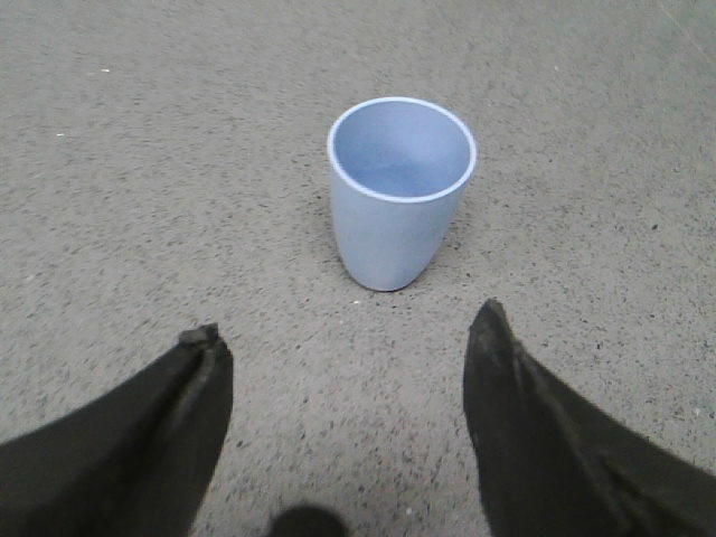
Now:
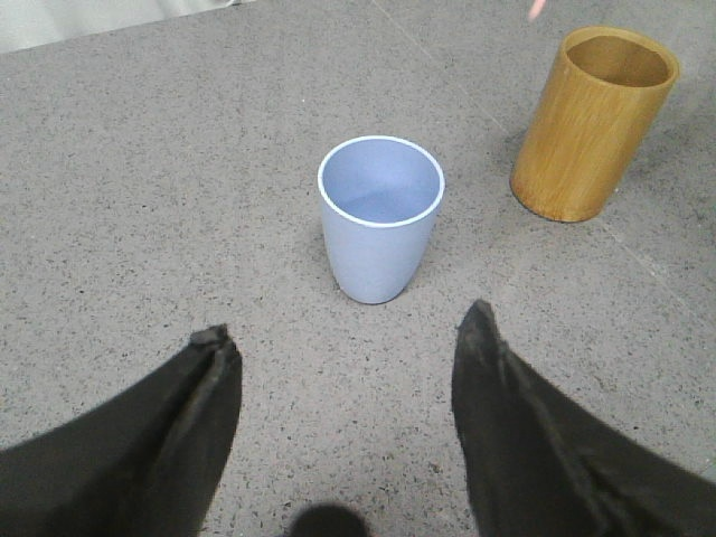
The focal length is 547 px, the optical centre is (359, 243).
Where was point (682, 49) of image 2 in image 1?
out of view
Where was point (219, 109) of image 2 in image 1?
[468, 58]
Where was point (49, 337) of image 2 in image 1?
[285, 232]
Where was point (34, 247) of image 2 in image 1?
[280, 147]
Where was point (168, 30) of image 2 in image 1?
out of view
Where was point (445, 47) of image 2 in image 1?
out of view
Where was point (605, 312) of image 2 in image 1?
out of view
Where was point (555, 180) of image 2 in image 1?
out of view
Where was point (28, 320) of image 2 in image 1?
[268, 211]
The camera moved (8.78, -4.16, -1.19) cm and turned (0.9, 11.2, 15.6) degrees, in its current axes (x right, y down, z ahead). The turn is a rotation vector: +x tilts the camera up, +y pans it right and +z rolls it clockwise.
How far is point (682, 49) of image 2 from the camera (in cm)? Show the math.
Match in image 1: out of view, so can't triangulate
Depth by eye ≈ 63.9 cm
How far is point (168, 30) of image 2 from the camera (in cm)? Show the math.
Match in image 1: out of view, so can't triangulate
Depth by eye ≈ 62.1 cm
